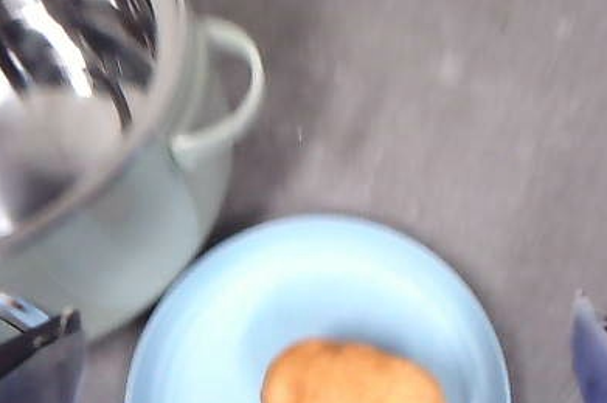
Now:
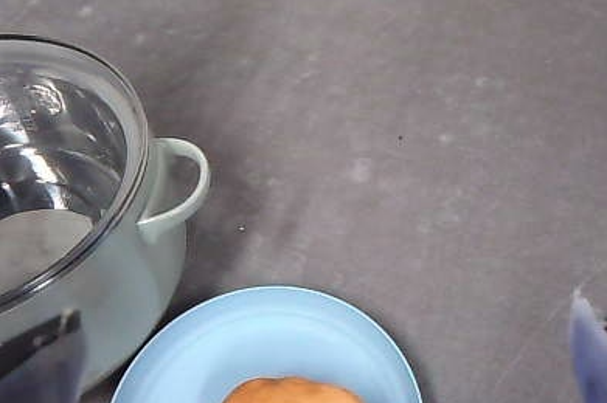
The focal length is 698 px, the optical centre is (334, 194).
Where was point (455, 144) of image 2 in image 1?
[575, 39]
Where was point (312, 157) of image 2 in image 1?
[391, 43]
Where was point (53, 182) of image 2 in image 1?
[71, 52]
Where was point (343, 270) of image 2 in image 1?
[420, 199]
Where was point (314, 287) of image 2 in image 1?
[383, 218]
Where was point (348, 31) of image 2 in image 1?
out of view
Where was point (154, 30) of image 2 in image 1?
out of view
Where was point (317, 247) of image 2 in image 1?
[390, 165]
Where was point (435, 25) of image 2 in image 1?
out of view
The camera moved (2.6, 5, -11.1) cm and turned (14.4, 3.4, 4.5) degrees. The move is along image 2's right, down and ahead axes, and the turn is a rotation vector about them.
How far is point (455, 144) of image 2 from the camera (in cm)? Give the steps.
Match in image 1: (575, 39)
Lens distortion: small
With the camera's turn undone = (575, 39) rotated by (-14.4, -3.4, -4.5) degrees = (518, 202)
Disparity in x = 518 - 455 = 63 px
Pixels from centre = 518 - 334 = 184 px
Depth = (focal length * move right - pixels from centre * move ahead) / disparity = (698 * 2.6 - 184 * (-11.1)) / 63 = (1814.8 - (-2042.4)) / 63 = 3857.2 / 63 = 61.2 cm
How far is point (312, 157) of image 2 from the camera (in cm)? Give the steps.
Match in image 1: (391, 43)
Lens distortion: small
With the camera's turn undone = (391, 43) rotated by (-14.4, -3.4, -4.5) degrees = (344, 218)
Disparity in y = 218 - 157 = 61 px
Pixels from centre = 218 - 194 = 24 px
Depth = (focal length * move down - pixels from centre * move ahead) / disparity = (698 * 5 - 24 * (-11.1)) / 61 = (3490 - (-266.4)) / 61 = 3756.4 / 61 = 61.6 cm
